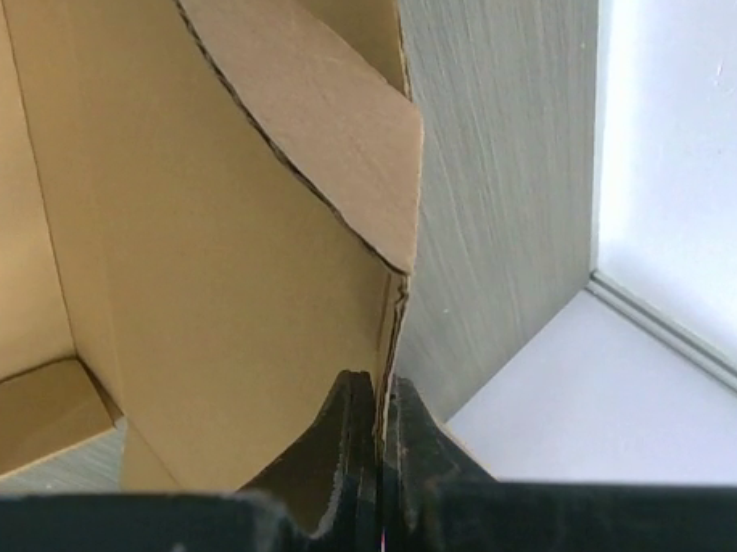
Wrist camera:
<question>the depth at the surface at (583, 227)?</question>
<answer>81.2 centimeters</answer>
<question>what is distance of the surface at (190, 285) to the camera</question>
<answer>22.1 centimeters</answer>
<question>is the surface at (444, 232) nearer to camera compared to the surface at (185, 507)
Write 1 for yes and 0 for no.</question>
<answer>0</answer>
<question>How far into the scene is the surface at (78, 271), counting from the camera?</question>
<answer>32.4 centimeters</answer>
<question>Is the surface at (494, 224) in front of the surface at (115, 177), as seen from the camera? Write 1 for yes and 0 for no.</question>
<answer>0</answer>
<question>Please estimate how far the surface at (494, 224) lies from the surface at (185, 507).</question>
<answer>64.2 centimeters</answer>
